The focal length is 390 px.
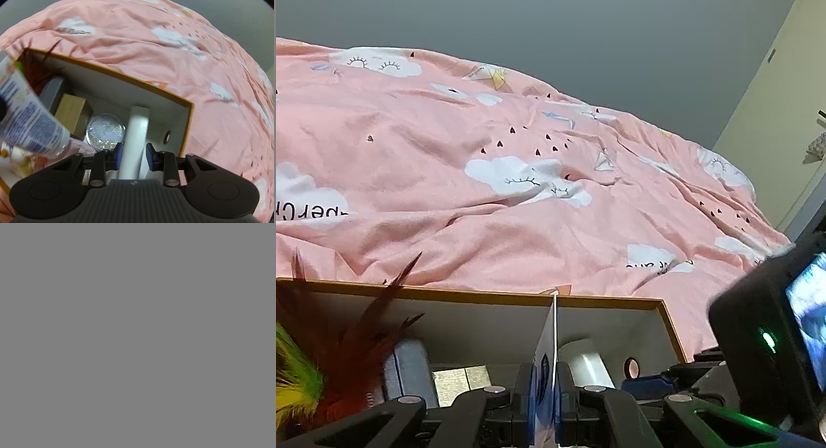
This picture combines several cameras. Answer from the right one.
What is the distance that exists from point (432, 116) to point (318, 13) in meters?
1.56

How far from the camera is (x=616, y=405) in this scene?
0.296 ft

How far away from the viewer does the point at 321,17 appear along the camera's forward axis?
1.48m

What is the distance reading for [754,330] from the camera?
0.447 feet

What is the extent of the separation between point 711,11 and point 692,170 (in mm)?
1596

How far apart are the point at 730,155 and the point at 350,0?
2.47 meters

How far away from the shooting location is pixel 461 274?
41.8 cm

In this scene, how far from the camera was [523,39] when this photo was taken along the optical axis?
1.90 metres

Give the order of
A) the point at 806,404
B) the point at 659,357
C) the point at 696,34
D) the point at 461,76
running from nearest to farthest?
the point at 806,404 → the point at 659,357 → the point at 461,76 → the point at 696,34

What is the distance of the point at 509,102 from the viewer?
0.89 m

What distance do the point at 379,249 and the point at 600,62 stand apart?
2004 mm

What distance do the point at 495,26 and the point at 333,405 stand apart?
78.41 inches

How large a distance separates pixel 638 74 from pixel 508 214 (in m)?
2.00

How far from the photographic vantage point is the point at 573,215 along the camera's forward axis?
23.68 inches

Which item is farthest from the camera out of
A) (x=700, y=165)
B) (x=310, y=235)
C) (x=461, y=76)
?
(x=700, y=165)

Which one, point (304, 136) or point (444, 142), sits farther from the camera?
point (444, 142)

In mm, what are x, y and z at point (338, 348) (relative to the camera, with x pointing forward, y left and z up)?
(213, 136, -75)

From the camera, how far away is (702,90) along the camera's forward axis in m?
2.33

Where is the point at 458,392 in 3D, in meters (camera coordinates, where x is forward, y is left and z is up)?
(0.250, 0.066, -0.117)

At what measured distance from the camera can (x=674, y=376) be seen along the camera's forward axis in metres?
0.24

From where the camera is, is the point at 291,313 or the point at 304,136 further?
the point at 304,136

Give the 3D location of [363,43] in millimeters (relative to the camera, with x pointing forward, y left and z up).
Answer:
(1653, 924, 936)

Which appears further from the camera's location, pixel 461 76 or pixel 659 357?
pixel 461 76
